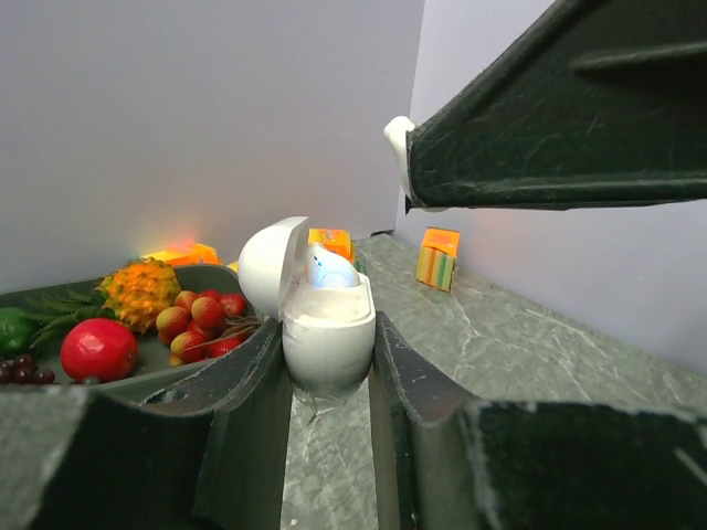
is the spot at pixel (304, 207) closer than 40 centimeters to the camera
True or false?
False
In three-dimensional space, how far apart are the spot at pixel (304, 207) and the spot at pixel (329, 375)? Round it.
Around 80 centimeters
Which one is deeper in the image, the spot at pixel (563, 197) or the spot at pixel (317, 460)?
The spot at pixel (317, 460)
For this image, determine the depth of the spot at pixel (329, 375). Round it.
Around 10 centimeters
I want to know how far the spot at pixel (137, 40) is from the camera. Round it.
Around 59 centimeters
